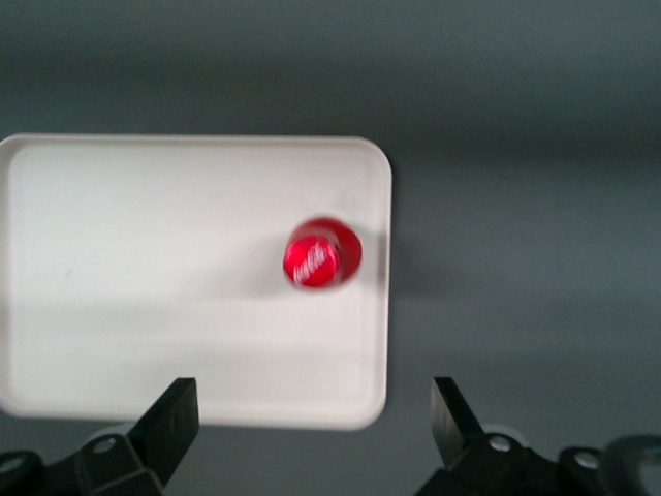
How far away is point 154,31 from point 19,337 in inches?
12.50

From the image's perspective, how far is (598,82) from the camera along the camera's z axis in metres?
0.359

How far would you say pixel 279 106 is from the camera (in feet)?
1.200

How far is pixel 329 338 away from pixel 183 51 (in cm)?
30.0

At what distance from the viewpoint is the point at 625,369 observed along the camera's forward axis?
0.368m

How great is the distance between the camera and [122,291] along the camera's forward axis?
37.5 cm

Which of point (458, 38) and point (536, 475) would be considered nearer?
point (536, 475)

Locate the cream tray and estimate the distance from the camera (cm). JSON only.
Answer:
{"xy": [155, 310], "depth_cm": 37.5}

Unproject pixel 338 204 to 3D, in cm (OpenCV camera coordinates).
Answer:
(0.3, -4.1, 36.6)

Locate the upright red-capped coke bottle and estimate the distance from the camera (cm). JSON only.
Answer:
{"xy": [321, 253], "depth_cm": 18.9}

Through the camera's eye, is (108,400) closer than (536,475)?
No

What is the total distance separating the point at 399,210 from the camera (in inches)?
14.45

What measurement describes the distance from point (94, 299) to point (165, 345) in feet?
0.266

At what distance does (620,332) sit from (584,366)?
0.046 m

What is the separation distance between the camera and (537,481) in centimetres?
9.0

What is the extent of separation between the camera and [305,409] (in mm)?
374

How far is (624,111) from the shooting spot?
0.360 m

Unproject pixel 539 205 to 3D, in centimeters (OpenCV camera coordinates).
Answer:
(18.8, -4.0, 36.4)
